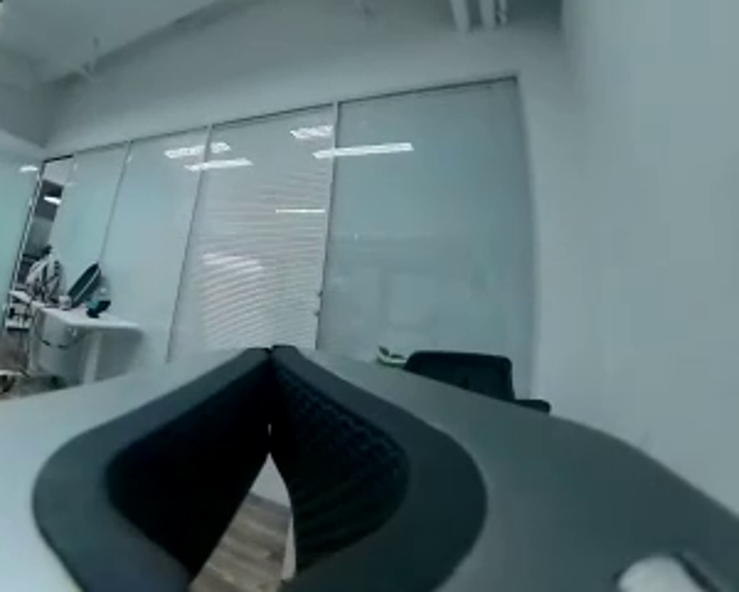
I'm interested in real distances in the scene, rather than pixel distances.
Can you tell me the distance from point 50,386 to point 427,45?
4141mm

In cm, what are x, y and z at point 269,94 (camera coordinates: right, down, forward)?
(-70.2, -145.7, 239.6)

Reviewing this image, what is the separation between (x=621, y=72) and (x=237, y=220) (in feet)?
7.588

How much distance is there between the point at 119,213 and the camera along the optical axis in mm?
2897

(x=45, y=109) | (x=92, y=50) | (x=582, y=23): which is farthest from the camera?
(x=45, y=109)

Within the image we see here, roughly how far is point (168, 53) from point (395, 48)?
2.471 m

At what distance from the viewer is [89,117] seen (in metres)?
3.208

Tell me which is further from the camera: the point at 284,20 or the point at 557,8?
the point at 284,20

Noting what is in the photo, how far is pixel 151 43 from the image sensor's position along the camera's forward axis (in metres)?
2.849

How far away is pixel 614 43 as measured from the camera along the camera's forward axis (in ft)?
3.594

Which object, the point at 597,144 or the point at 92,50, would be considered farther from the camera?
the point at 92,50

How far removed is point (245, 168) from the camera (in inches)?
97.10

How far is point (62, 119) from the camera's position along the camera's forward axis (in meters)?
3.443

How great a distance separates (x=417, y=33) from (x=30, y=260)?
190.70 inches

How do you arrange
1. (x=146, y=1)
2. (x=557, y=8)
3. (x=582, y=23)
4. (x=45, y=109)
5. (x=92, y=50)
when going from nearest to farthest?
1. (x=582, y=23)
2. (x=557, y=8)
3. (x=146, y=1)
4. (x=92, y=50)
5. (x=45, y=109)

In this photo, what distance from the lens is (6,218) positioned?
3.237m

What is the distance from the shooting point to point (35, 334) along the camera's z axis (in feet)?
8.564

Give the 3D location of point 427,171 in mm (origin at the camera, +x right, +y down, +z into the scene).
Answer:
(347, -683, 2066)

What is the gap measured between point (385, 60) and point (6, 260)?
16.208ft

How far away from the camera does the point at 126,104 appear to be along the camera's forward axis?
297.2cm

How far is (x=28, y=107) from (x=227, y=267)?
158.73 inches

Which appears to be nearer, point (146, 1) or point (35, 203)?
point (146, 1)

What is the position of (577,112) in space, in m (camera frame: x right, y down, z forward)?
(1.159, -0.884, 1.784)
